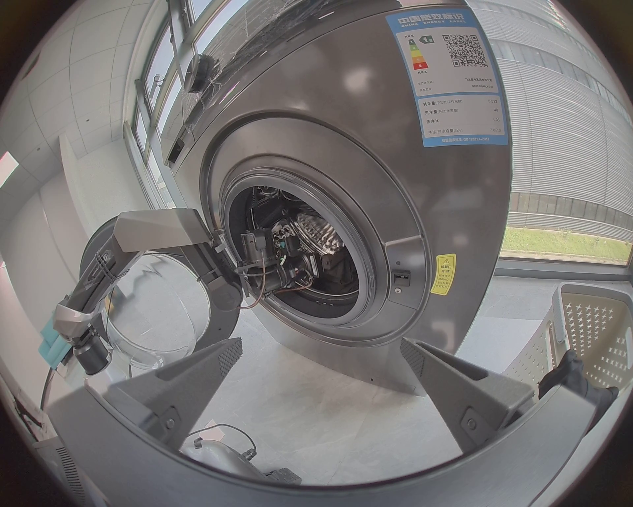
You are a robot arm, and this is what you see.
the spot at column 185, row 311 depth (centimetres): 30.2
the spot at column 219, row 163 → the spot at column 377, row 332 length (centimetres): 38.6
range the spot at column 185, row 311 to the spot at column 382, row 100 (centimetres): 45.9
the spot at column 219, row 163 distance from lens (centimetres): 23.3
